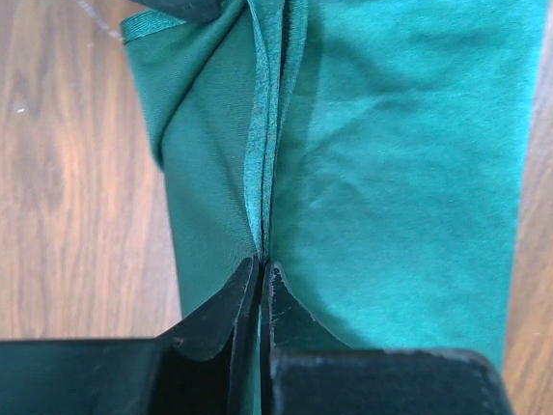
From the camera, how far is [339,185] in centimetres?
17.8

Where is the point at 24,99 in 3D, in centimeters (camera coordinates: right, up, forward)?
(-13.5, 5.8, 20.1)

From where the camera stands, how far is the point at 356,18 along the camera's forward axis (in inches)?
6.18

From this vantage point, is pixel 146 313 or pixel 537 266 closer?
pixel 537 266

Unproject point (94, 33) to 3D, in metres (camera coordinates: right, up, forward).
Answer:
(-0.090, 0.086, 0.186)

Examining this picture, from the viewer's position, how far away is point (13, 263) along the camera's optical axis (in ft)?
0.75

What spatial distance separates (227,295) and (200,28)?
108 mm

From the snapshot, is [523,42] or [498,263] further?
[498,263]

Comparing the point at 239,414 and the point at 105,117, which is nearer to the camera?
the point at 239,414

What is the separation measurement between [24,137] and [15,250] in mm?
69

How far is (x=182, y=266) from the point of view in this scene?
0.629 feet

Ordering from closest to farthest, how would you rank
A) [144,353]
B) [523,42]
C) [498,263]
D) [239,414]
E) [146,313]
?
[144,353]
[239,414]
[523,42]
[498,263]
[146,313]

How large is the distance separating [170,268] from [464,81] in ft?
0.57

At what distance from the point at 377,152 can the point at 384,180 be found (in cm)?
1.3

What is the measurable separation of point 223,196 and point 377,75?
0.09 meters

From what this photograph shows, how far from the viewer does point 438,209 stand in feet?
0.57

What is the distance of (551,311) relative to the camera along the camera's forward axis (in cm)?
18.1

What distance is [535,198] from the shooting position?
6.70 inches

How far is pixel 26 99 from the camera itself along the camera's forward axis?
201 mm

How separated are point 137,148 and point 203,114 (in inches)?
2.08

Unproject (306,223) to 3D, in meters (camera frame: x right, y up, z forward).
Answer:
(0.015, -0.008, 0.185)

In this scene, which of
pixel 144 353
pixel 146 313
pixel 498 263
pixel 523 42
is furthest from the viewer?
pixel 146 313

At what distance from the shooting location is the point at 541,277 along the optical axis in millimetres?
178
